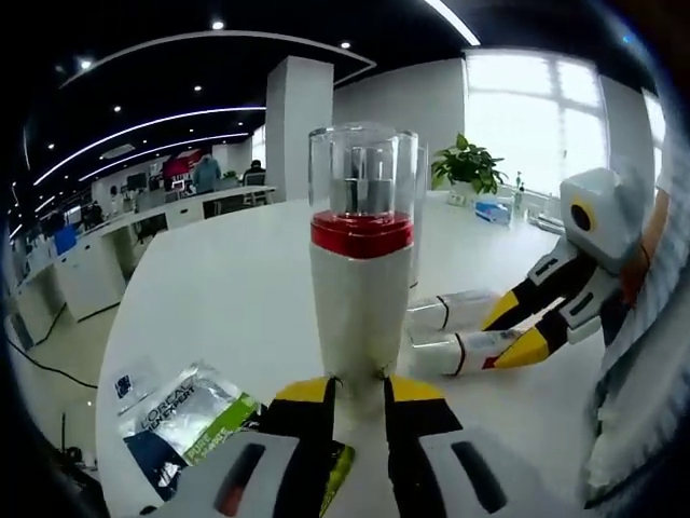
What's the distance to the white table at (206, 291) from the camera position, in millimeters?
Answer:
274 mm
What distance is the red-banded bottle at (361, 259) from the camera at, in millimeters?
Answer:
85 mm
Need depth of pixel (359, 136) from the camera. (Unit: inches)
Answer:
2.7 in
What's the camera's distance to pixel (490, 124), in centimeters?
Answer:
171.6 cm
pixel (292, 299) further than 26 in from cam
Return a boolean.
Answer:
false
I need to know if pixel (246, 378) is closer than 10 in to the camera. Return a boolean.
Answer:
true
